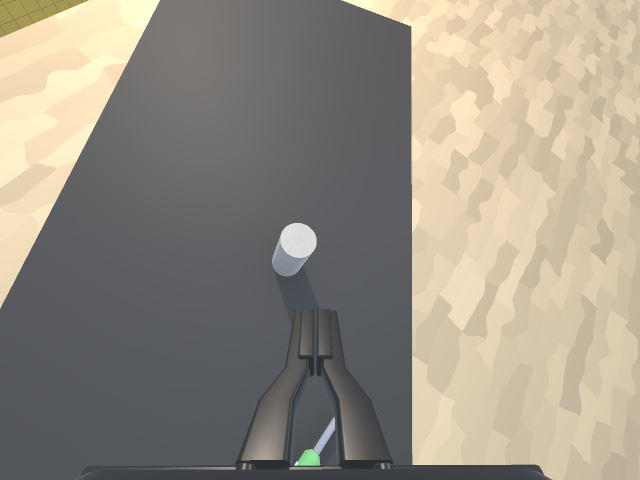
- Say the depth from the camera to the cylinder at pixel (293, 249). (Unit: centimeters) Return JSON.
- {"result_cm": 16.9}
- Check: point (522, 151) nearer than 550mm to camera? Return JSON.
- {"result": true}
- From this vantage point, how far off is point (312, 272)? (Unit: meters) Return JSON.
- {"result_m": 0.220}
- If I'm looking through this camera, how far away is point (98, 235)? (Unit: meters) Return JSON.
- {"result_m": 0.191}
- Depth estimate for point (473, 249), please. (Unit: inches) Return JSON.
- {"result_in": 10.5}
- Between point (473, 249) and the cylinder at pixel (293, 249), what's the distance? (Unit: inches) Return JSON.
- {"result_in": 7.4}
